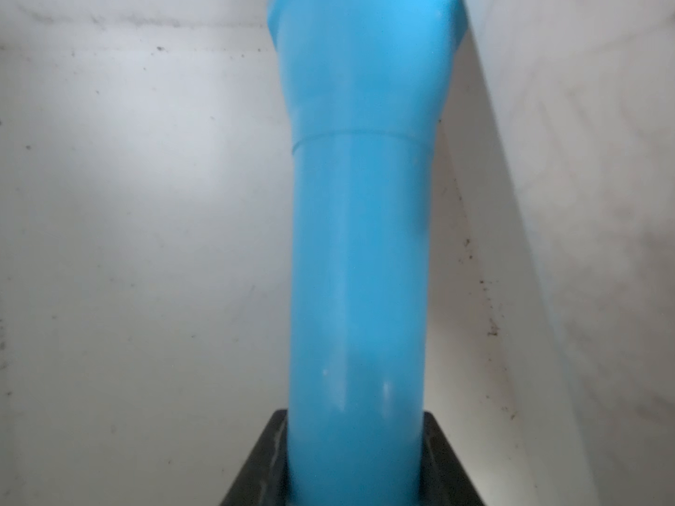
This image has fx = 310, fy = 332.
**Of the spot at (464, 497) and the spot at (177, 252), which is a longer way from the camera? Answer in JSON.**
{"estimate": "spot at (177, 252)"}

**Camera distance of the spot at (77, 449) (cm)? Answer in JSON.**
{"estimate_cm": 11.2}

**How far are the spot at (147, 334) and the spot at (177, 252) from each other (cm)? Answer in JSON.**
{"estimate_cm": 2.9}

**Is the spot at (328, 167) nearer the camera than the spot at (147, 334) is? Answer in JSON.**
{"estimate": true}

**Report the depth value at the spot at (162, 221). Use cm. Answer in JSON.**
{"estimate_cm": 11.0}

